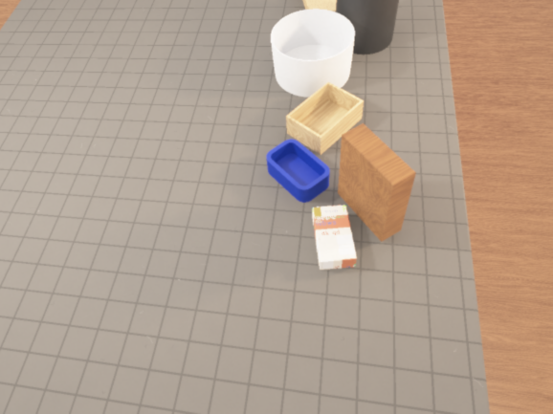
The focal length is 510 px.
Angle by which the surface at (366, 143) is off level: 0°
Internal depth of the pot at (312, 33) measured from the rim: 6 cm
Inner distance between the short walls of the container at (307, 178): 6 cm
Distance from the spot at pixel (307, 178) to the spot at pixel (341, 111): 12 cm
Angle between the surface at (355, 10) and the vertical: 1°
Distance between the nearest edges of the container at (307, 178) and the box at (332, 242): 2 cm
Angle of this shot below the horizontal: 56°
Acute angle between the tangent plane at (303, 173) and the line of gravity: 90°
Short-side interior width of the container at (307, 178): 4 cm
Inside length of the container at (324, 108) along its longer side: 8 cm
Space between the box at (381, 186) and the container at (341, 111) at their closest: 6 cm
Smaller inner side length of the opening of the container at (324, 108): 5 cm
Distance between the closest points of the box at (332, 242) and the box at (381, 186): 1 cm
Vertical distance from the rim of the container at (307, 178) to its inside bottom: 2 cm
